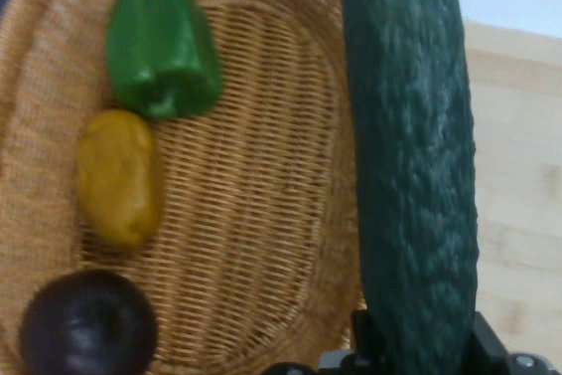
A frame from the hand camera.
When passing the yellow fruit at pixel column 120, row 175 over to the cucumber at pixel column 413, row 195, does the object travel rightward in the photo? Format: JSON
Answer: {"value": "yes"}
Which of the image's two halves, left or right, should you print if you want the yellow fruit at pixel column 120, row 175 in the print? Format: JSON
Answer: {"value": "left"}
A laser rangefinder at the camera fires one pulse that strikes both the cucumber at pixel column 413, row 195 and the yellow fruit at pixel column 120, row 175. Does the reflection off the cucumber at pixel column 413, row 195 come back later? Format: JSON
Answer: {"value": "no"}
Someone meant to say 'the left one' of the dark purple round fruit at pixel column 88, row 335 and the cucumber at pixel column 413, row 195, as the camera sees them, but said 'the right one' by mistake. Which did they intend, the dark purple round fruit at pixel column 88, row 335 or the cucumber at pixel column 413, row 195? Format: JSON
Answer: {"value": "the dark purple round fruit"}
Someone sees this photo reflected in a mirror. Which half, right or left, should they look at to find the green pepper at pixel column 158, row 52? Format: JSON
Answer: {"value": "right"}
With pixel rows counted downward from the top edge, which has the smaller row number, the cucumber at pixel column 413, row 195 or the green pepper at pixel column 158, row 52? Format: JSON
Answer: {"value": "the green pepper"}
